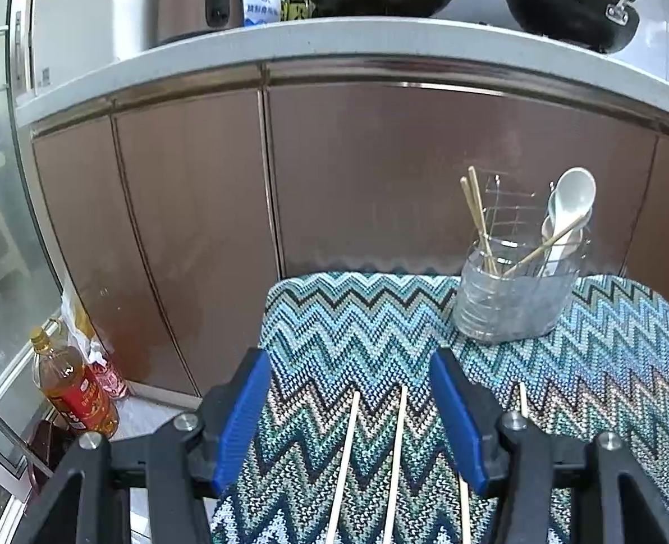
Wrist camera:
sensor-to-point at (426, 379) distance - 32 centimeters.
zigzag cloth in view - Yes.
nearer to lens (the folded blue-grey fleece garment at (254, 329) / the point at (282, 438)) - No folded blue-grey fleece garment in this image.
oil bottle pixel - (74, 386)
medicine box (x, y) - No medicine box in this image.
